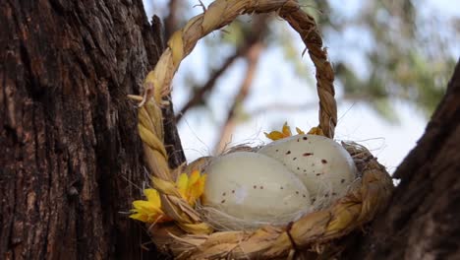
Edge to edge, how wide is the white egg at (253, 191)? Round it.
Approx. 3 cm.
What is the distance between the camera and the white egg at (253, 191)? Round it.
Approx. 40 cm.
